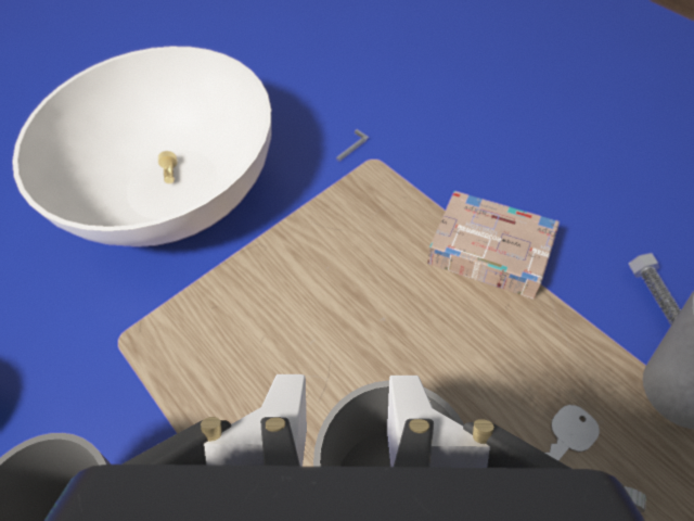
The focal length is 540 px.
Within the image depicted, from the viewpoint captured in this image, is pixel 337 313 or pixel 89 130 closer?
pixel 337 313

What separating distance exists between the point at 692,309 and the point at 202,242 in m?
0.320

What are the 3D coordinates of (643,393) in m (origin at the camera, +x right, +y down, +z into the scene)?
(0.181, 0.081, 0.330)

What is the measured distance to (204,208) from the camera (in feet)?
1.160

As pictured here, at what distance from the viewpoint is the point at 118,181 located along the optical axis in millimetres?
447

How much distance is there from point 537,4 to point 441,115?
0.191 metres

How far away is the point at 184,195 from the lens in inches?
17.17

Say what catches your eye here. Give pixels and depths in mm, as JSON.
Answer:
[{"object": "bowl", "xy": [123, 139], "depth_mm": 461}, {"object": "hex key", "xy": [355, 145], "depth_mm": 455}, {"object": "bolt", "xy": [655, 284], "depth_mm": 358}, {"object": "cup", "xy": [41, 473], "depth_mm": 278}, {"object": "box", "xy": [493, 244], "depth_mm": 369}]

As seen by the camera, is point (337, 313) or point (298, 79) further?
point (298, 79)

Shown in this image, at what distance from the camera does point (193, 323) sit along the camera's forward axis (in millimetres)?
377

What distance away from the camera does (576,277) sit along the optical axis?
378 mm

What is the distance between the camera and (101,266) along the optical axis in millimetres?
409

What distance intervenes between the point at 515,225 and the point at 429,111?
15.4 centimetres

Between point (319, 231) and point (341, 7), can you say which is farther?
point (341, 7)

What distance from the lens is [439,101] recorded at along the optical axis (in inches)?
19.04

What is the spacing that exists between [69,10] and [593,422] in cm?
65.3

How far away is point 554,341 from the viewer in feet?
1.157

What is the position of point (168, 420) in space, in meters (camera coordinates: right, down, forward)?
(-0.112, 0.101, 0.341)
